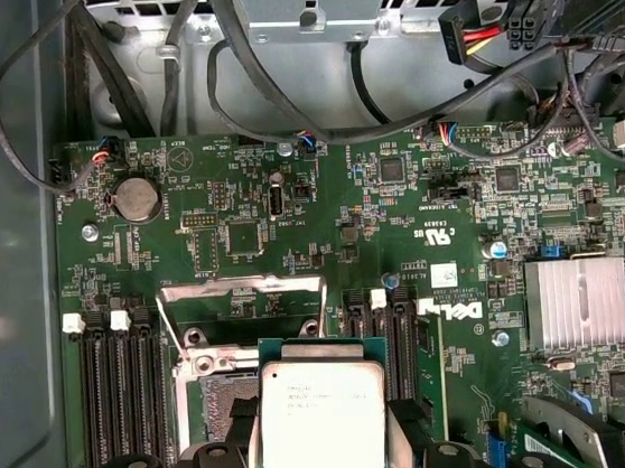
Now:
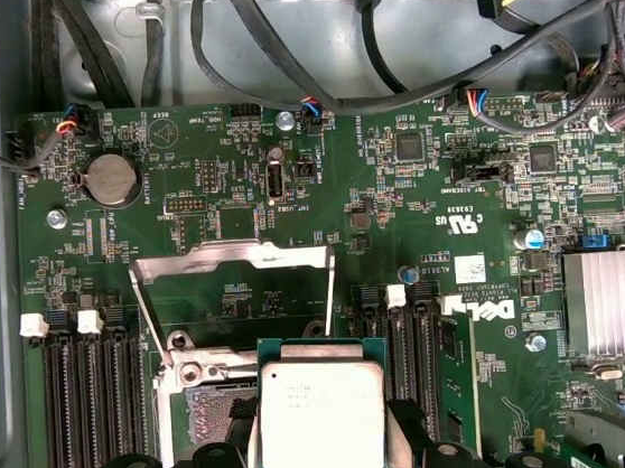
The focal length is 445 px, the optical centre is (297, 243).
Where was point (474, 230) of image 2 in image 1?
[447, 241]
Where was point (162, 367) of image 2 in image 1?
[180, 360]
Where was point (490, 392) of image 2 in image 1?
[460, 381]
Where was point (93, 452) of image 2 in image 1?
[121, 431]
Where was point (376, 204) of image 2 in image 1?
[363, 219]
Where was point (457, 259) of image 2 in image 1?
[433, 266]
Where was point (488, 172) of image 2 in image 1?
[459, 193]
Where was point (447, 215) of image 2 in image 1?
[424, 229]
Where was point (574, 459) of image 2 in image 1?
[526, 436]
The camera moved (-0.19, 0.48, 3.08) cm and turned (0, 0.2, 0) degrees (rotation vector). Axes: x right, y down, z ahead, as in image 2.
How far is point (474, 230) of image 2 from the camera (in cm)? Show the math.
Match in image 1: (447, 241)
Lens distortion: small
Corrected for the turn = (447, 241) rotated by (0, -0.2, 0) degrees = (445, 241)
Parallax in x = 445 - 474 = -29 px
Pixels from centre = 445 - 297 = 148 px
Depth = (focal length · move right - pixels from centre · move ahead) / parallax = (445 · (-0.19) - 148 · 3.08) / (-29) = (-84.55 - 455.84) / (-29) = -540.39 / (-29) = 18.6 cm
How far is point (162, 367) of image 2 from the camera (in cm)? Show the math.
Match in image 1: (180, 360)
Lens distortion: small
Corrected for the turn = (180, 360) rotated by (0, -0.2, 0) degrees = (178, 360)
Parallax in x = 178 - 162 = 16 px
Pixels from centre = 178 - 297 = -119 px
Depth = (focal length · move right - pixels from centre · move ahead) / parallax = (445 · (-0.19) - (-119) · 3.08) / 16 = (-84.55 - (-366.52)) / 16 = 281.97 / 16 = 17.6 cm
